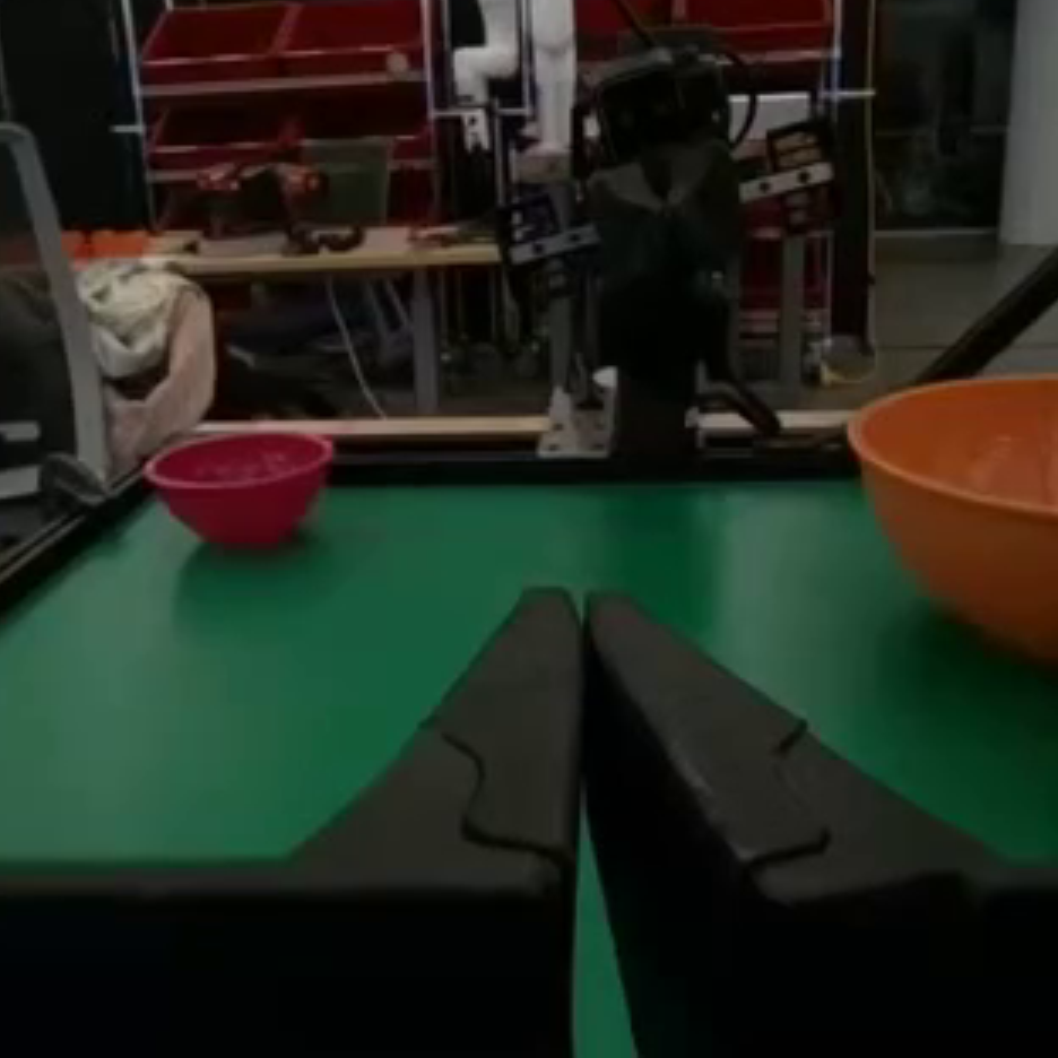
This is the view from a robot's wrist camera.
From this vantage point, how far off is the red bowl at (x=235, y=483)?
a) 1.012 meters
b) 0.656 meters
b)
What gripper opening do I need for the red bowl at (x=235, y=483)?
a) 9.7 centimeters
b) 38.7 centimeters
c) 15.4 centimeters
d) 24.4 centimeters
a)
